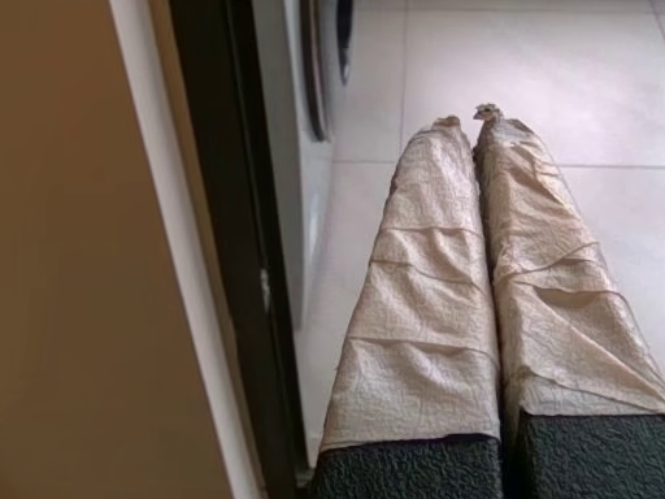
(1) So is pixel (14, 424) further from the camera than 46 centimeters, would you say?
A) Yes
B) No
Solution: A)
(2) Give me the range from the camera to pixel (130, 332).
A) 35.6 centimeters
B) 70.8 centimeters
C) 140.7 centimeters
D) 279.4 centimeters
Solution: B)
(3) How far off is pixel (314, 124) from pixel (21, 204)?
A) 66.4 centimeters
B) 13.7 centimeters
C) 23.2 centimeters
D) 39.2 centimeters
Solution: A)
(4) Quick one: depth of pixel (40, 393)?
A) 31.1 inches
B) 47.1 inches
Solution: A)
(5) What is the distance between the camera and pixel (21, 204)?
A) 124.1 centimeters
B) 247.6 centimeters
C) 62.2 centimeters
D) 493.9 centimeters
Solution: C)
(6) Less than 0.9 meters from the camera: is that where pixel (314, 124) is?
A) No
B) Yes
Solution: A)
